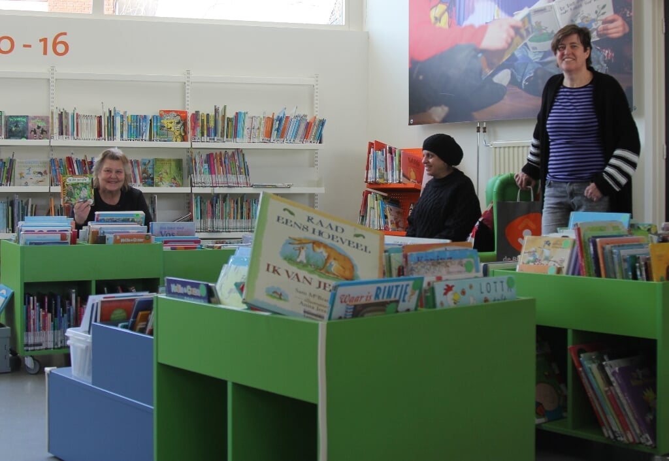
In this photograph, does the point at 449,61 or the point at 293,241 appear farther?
the point at 449,61

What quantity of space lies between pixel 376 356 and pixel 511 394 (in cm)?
49

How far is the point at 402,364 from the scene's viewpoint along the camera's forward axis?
69.0 inches

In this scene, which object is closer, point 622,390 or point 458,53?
point 622,390

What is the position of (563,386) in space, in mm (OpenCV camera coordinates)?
(795, 541, 2799)

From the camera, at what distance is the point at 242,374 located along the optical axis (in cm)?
184

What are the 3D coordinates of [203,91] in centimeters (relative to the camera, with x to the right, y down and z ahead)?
(-109, -116, 670)

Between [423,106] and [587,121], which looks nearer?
[587,121]

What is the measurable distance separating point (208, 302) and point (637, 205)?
138 inches

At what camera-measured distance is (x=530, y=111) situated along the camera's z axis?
17.7 feet

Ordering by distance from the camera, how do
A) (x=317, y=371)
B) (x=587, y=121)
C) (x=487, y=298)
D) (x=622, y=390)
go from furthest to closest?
(x=587, y=121)
(x=622, y=390)
(x=487, y=298)
(x=317, y=371)

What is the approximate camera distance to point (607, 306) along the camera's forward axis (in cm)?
254

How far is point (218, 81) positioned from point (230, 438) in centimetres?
513

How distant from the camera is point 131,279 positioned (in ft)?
13.7

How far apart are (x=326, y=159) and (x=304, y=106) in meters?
0.50

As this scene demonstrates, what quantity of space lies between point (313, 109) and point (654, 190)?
10.5 feet

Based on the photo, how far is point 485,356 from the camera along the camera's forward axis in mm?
1938

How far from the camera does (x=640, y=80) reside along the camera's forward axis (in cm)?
471

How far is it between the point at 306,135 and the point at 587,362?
4372mm

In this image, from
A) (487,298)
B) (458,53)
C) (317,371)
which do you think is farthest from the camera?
(458,53)

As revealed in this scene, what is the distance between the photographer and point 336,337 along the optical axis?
1.64 metres

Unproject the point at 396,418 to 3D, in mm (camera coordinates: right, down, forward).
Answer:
(135, 407, 1739)

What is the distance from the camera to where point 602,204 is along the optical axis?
3.45 meters
